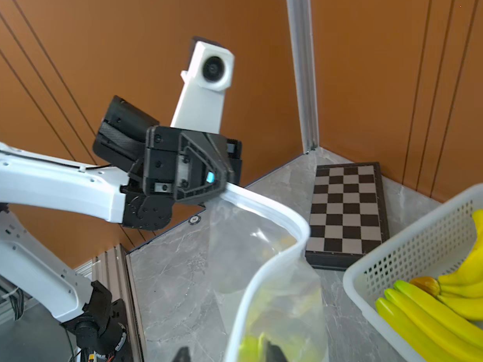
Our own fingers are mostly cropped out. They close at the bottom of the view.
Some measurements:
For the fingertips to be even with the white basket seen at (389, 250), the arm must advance 30.0 centimetres.
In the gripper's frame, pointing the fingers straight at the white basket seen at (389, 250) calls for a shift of 26.3 centimetres right and 15.9 centimetres down.
